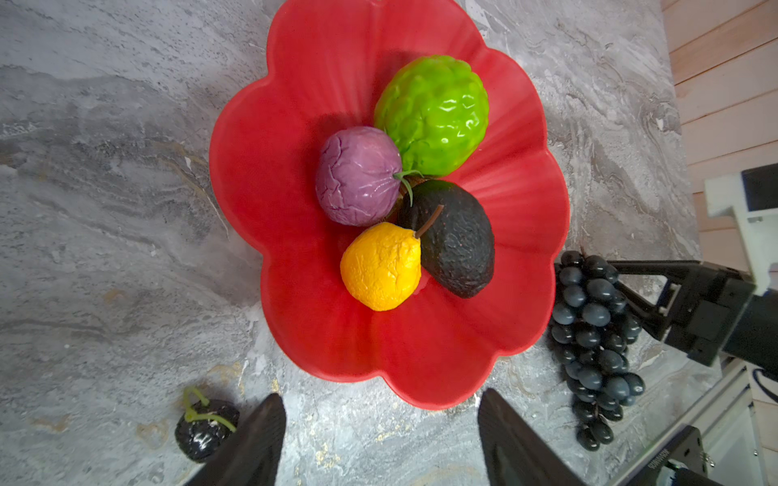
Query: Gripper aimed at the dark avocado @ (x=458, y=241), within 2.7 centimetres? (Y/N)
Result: N
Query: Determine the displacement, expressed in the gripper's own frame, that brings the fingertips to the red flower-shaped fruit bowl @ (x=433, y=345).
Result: right 3.9 centimetres / down 5.6 centimetres / forward 8.3 centimetres
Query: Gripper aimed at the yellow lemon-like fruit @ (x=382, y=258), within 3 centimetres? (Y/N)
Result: Y
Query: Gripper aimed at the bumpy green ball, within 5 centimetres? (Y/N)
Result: N
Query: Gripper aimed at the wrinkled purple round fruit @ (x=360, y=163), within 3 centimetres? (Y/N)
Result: N
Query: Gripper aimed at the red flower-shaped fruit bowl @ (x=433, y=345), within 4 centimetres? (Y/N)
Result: N
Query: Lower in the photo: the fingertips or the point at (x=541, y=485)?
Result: the point at (x=541, y=485)
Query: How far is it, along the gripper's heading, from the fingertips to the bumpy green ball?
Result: 11.9 centimetres
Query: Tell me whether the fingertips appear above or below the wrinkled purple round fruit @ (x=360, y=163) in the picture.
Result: below
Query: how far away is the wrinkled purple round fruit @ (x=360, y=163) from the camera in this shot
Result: 15.4 centimetres
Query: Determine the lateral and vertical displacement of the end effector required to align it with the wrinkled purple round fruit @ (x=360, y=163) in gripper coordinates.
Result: left 1.0 centimetres / up 6.0 centimetres
